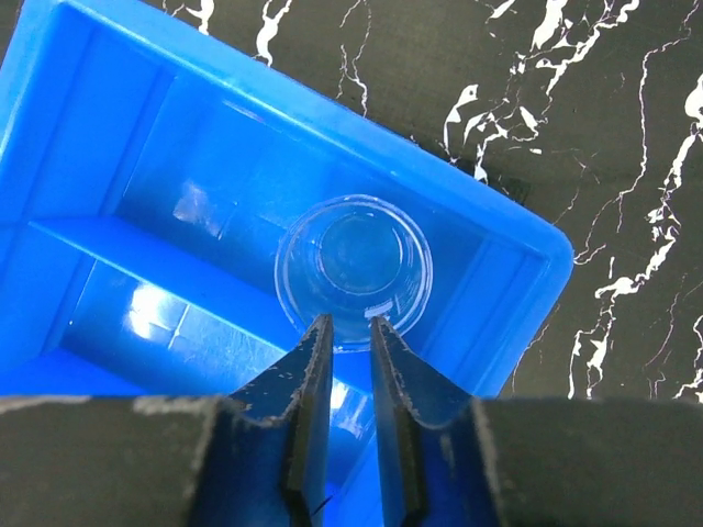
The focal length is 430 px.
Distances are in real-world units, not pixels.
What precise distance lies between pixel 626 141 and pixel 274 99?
0.18m

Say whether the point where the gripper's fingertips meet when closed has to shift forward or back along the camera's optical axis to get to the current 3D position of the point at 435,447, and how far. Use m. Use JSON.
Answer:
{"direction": "back", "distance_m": 0.106}

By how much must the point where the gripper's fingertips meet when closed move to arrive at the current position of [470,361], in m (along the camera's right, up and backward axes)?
(0.044, -0.015, -0.007)

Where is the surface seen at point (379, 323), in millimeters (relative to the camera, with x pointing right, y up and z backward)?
(7, -17, -133)

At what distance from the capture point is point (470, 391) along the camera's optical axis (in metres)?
0.15

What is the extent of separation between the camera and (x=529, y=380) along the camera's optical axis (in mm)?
239

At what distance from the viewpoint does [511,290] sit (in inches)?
5.89

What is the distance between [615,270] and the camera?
22.8 centimetres

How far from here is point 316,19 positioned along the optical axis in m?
0.21

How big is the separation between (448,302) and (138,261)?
0.15 metres

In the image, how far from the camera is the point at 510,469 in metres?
0.03

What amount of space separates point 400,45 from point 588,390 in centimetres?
21.1

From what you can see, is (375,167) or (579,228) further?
(579,228)

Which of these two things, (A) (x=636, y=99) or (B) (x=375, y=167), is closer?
(B) (x=375, y=167)

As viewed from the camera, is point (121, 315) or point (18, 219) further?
point (121, 315)

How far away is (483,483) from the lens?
31mm

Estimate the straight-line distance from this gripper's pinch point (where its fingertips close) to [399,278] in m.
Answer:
0.08

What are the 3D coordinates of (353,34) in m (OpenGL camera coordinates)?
(-0.001, 0.117, -0.214)

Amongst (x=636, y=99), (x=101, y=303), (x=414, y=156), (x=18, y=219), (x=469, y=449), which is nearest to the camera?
(x=469, y=449)

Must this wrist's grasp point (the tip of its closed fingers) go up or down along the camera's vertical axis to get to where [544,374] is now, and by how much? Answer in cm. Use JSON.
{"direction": "down", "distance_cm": 4.0}

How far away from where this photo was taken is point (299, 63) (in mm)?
217

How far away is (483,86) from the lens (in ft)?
0.71

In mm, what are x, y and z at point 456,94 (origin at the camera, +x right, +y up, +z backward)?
(51, 88, -217)

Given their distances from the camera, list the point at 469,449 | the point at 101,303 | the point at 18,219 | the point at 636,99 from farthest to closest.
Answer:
the point at 101,303, the point at 636,99, the point at 18,219, the point at 469,449

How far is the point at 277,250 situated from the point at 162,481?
0.20m

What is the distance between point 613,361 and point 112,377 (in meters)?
0.28

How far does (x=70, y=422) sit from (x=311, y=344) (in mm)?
79
